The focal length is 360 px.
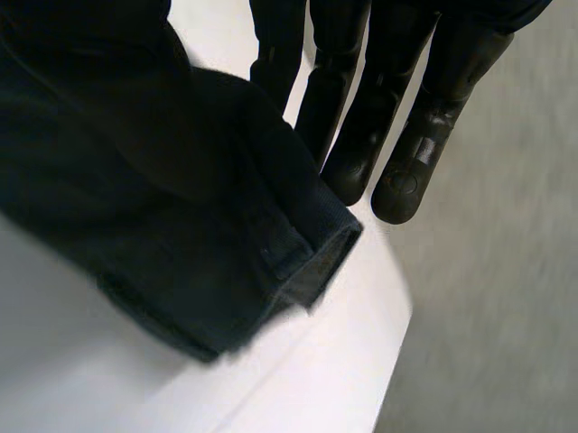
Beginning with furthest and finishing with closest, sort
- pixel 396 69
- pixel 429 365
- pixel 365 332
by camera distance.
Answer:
pixel 429 365
pixel 365 332
pixel 396 69

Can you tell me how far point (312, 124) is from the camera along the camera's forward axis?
0.137 meters

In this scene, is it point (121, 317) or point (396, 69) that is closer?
point (396, 69)

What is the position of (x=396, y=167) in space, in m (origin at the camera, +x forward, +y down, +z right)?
(0.116, -0.015, 0.036)

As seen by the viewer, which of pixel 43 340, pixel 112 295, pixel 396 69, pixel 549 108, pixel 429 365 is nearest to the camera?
pixel 396 69

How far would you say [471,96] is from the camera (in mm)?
557

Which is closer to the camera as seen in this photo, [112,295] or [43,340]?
[43,340]

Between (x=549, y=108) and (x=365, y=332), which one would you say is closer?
(x=365, y=332)

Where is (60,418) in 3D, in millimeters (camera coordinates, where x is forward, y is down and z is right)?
(146, 85, -93)

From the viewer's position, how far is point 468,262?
0.600 meters

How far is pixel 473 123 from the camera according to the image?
56.3 cm

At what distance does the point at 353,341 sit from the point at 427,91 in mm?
326

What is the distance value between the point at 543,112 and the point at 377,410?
47.9cm

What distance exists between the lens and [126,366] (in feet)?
0.574

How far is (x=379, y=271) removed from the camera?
21.68 inches

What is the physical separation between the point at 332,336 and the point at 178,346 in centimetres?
19.3

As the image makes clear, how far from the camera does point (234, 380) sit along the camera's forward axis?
0.229 m

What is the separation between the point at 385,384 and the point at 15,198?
0.407 m

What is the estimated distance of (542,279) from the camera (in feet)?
1.819

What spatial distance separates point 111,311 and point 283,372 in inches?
5.74

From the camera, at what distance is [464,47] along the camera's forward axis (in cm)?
9.7

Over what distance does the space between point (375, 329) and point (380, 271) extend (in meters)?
0.126

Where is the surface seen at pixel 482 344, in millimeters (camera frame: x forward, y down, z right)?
(610, 226, 340)
